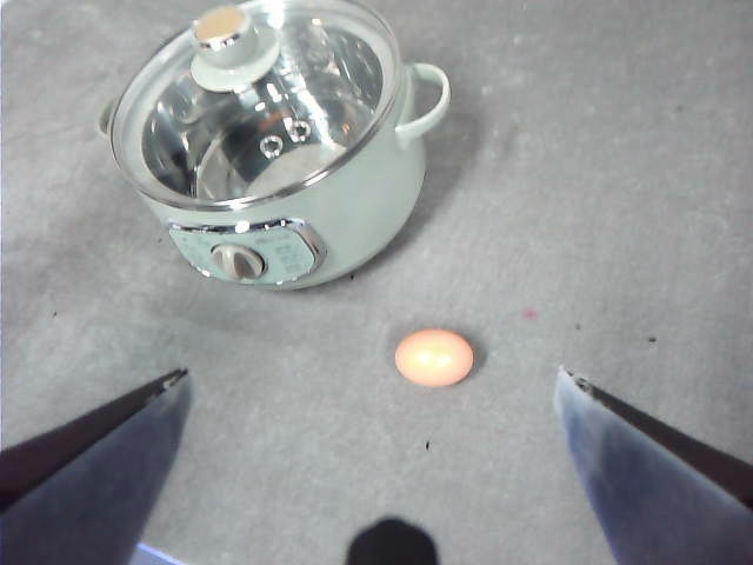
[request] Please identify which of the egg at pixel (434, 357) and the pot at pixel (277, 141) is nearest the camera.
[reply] egg
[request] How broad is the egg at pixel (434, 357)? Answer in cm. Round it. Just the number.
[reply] 6
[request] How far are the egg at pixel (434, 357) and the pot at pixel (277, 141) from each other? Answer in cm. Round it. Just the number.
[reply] 26
